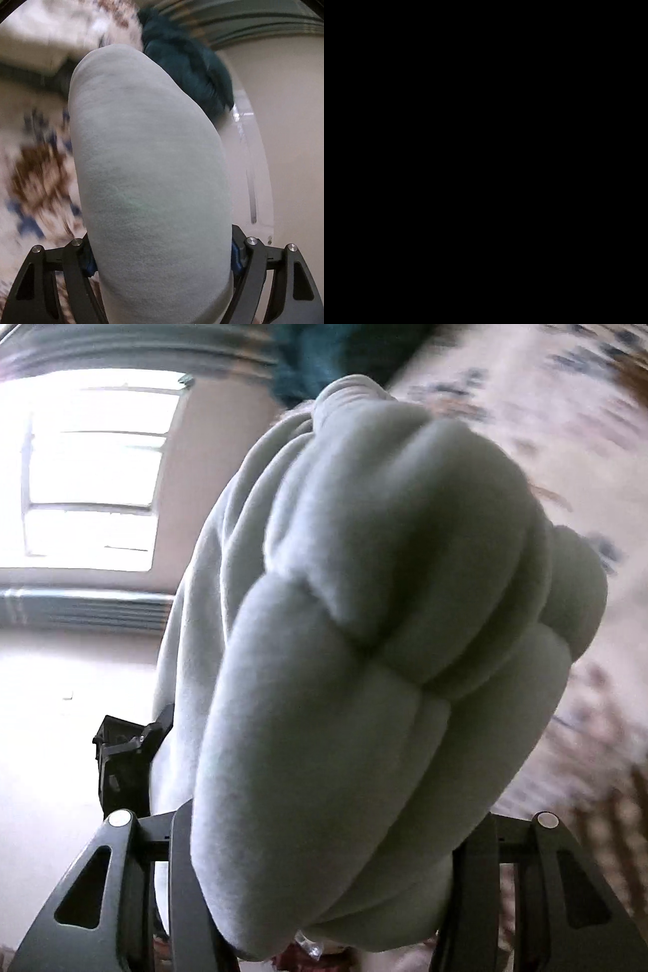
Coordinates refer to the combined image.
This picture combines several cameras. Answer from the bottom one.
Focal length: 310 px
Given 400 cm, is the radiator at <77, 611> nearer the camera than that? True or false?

true

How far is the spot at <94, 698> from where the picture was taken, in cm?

173.8 cm from the camera.

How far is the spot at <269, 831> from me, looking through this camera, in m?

It's about 0.043 m away.

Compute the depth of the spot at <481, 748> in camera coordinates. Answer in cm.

5.0 cm or so.

